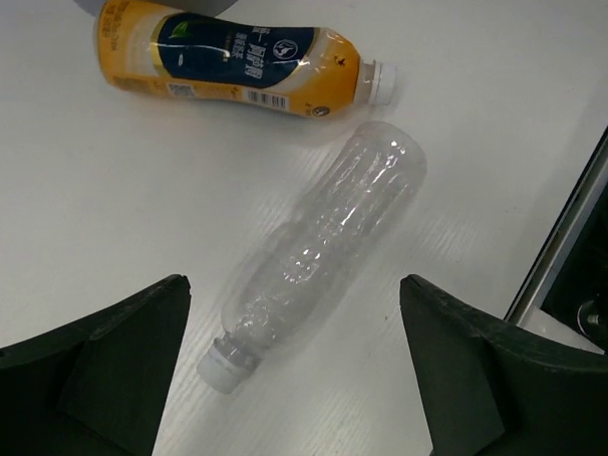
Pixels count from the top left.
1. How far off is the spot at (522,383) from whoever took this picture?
6.2 centimeters
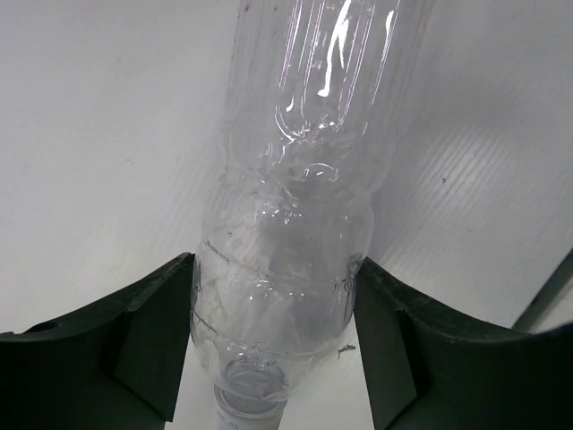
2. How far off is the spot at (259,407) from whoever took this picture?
15.7 centimeters
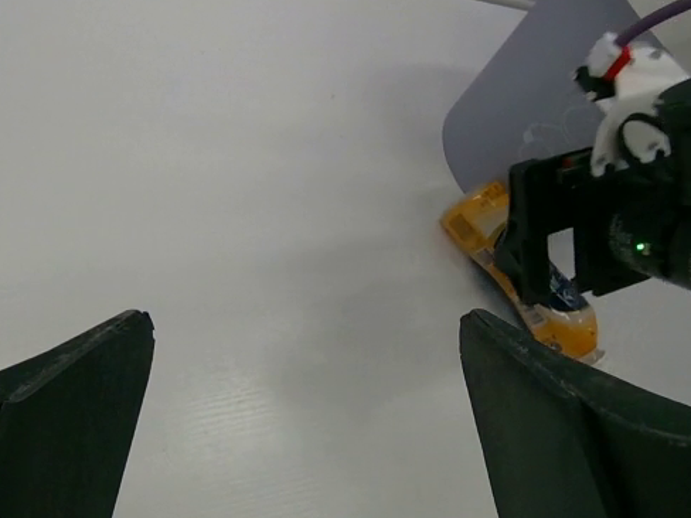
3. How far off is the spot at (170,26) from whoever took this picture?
51.8 centimeters
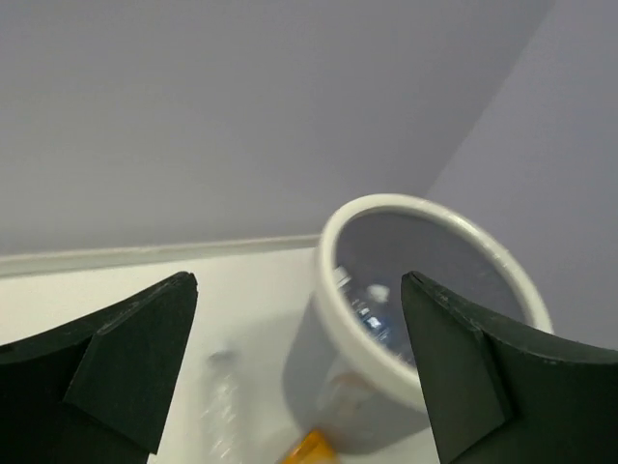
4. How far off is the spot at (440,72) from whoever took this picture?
57.9 centimeters
